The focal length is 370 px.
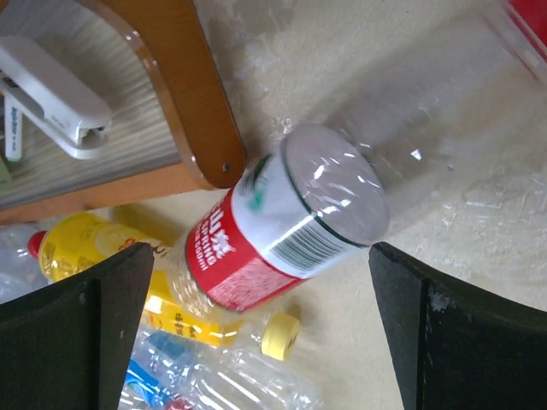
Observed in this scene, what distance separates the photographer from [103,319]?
0.102 meters

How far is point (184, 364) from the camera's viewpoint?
29.8cm

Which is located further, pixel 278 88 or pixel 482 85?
pixel 278 88

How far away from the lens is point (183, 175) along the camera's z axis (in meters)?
0.231

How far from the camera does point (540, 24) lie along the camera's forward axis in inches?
5.18

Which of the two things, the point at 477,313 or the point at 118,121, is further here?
the point at 118,121

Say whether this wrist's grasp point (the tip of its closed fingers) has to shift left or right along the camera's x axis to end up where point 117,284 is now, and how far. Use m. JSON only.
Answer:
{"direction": "left", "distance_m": 0.043}

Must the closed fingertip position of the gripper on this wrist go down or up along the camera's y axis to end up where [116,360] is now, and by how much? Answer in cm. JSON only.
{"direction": "down", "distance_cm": 3.0}

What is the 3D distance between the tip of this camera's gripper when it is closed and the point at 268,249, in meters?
0.013

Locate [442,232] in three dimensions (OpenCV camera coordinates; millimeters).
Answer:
(83, 14, 184)

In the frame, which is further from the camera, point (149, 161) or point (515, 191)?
point (149, 161)

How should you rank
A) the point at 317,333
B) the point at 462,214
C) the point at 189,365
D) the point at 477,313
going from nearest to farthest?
1. the point at 477,313
2. the point at 462,214
3. the point at 317,333
4. the point at 189,365

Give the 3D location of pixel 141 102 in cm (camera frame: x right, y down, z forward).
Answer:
(-9.1, -7.0, 25.0)

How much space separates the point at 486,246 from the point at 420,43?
0.319ft

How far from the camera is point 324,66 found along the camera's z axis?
0.181m

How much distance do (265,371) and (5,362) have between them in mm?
284

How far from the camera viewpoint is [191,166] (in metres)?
0.201

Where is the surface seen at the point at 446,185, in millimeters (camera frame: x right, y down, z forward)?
(80, -9, 173)

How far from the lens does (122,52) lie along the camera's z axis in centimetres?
24.4

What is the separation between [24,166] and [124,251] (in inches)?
12.95

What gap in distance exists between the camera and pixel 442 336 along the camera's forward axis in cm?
9.2

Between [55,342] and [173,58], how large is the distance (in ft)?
0.507

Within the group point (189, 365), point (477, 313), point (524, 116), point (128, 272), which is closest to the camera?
point (477, 313)

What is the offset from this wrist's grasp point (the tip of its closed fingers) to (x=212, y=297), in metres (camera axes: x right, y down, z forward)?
(-0.028, 0.032, 0.047)

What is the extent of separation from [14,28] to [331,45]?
27.9 centimetres

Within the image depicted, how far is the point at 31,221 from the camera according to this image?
417 millimetres

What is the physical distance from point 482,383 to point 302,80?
0.508 ft
